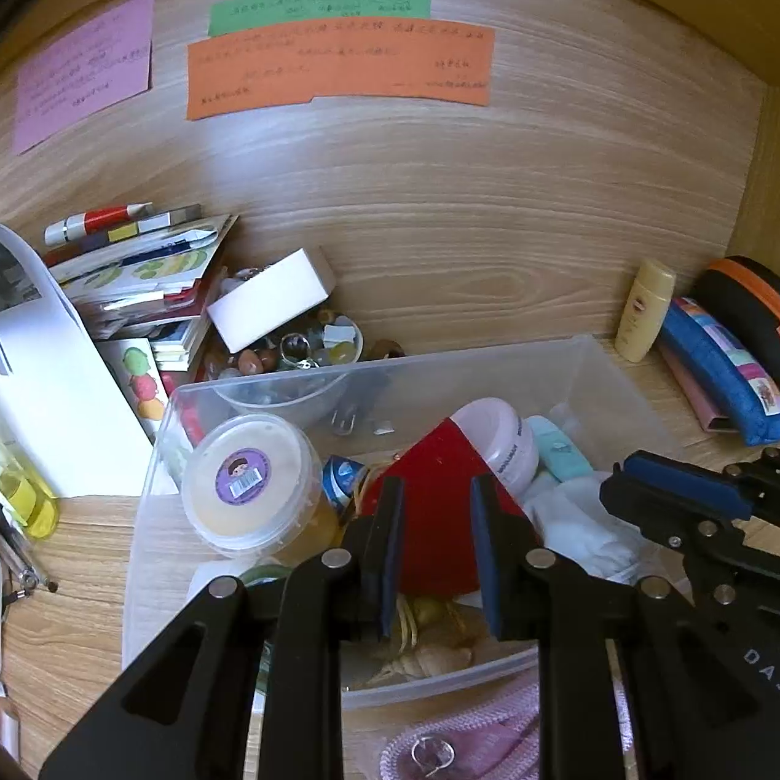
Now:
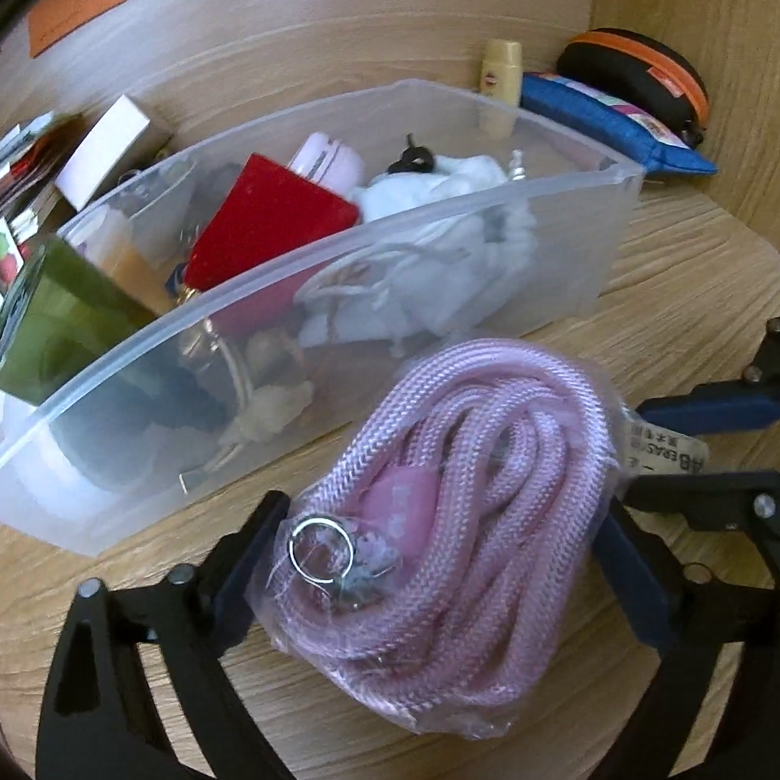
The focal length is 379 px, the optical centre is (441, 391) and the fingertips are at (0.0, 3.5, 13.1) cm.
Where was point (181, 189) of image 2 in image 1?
[342, 380]
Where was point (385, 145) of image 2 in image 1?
[541, 394]
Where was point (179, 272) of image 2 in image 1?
[336, 473]
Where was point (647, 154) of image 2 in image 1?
[754, 432]
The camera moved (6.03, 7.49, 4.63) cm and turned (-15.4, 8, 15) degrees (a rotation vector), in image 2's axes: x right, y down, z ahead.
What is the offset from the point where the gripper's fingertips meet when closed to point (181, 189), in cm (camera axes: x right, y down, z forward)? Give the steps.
Match in image 1: (342, 380)
Lens distortion: too large to triangulate
Estimated depth ≈ 14.9 cm
Right of the camera ≈ -14.3 cm
Down from the camera ≈ -11.2 cm
Offset = (right, down, depth) - fingertips = (-14.3, -11.2, 14.9) - (0.0, 3.5, 13.1) = (-14.3, -14.7, 1.8) cm
Between the fingers? no
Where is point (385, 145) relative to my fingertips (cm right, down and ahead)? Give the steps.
Match in image 1: (541, 394)
Lens distortion: too large to triangulate
Estimated depth ≈ 19.9 cm
Right of the camera ≈ -3.5 cm
Down from the camera ≈ -15.4 cm
Offset = (right, down, depth) - fingertips = (-3.5, -15.4, 19.9) - (0.0, 3.5, 13.1) = (-3.5, -18.9, 6.8) cm
Between the fingers? no
